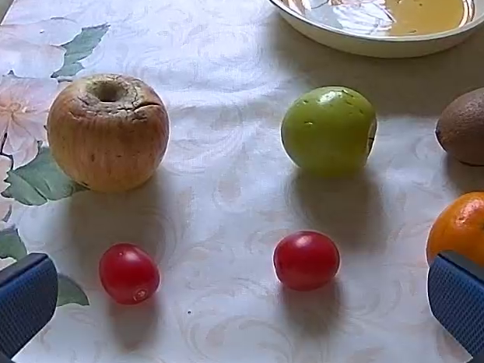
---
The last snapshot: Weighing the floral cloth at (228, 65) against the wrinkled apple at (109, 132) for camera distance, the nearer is the wrinkled apple.
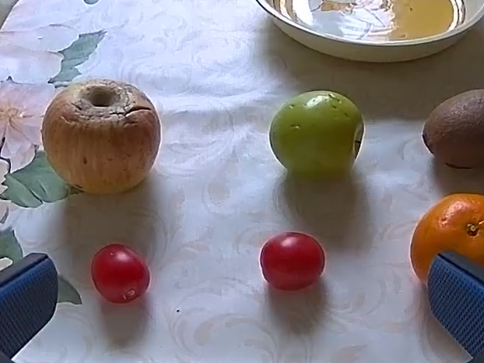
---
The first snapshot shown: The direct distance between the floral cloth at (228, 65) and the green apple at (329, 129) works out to 12.9cm.
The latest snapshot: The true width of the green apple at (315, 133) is 5.3cm.
